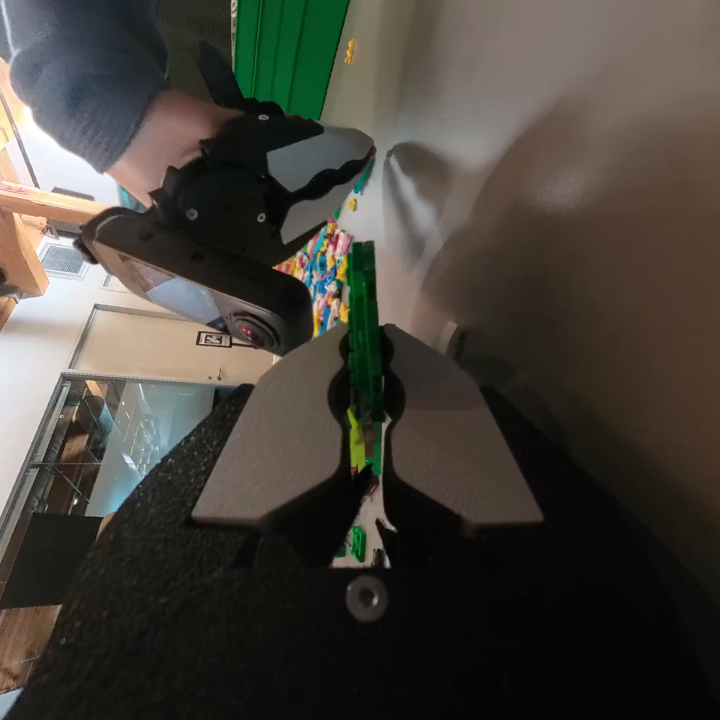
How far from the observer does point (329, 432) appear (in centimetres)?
8.1

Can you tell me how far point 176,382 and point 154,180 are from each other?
14.256 ft

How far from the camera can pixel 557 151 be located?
108 millimetres

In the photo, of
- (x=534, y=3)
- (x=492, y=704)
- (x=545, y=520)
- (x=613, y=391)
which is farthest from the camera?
(x=534, y=3)

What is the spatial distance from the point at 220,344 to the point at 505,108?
354.0cm

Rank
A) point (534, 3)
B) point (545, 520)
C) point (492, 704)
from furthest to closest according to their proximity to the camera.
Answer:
point (534, 3), point (545, 520), point (492, 704)

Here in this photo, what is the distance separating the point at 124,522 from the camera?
0.06 m

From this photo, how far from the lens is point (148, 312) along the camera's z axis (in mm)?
4454

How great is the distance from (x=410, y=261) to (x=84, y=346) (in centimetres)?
495.2

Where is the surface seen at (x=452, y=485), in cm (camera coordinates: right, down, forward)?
(1.8, 2.5, 7.0)

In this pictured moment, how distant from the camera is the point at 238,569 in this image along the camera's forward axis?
60 mm

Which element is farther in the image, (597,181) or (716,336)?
(597,181)

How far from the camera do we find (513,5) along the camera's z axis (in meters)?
0.14

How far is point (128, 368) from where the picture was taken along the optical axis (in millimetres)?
4055

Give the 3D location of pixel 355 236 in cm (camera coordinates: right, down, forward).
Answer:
(-0.4, -10.7, 30.4)

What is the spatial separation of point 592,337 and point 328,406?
71mm

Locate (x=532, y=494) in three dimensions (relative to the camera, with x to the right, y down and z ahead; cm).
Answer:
(3.3, 2.6, 6.8)

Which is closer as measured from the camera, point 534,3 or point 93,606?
point 93,606

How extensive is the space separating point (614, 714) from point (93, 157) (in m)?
0.28

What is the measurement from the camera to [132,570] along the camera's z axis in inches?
2.23

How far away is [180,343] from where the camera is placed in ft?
14.56

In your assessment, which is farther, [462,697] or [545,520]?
[545,520]

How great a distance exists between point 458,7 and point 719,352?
21.0 cm
